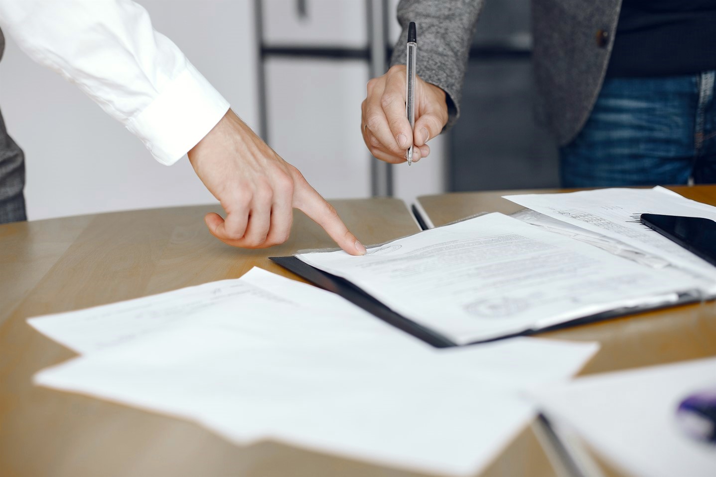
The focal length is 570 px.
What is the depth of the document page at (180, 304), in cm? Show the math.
Edge pixels: (28, 324), (340, 298)
True size ≈ 25.1 cm
Apparent size = √((340 − 28)² + (324 − 298)²) = 313 px
Depth = focal length × true size / apparent size = 570 × 25.1 / 313 = 45.7 cm
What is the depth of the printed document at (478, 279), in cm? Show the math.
Edge pixels: (297, 256), (709, 284)
True size ≈ 33.8 cm
Apparent size = √((709 − 297)² + (284 − 256)²) = 413 px
Depth = focal length × true size / apparent size = 570 × 33.8 / 413 = 46.6 cm
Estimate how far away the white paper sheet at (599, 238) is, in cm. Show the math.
Edge pixels: (515, 212), (668, 266)
True size ≈ 16.4 cm
Apparent size = √((668 − 515)² + (266 − 212)²) = 162 px
Depth = focal length × true size / apparent size = 570 × 16.4 / 162 = 57.7 cm
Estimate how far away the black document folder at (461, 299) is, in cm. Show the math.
Edge pixels: (317, 286), (695, 286)
True size ≈ 29.5 cm
Apparent size = 695 − 317 = 378 px
Depth = focal length × true size / apparent size = 570 × 29.5 / 378 = 44.5 cm
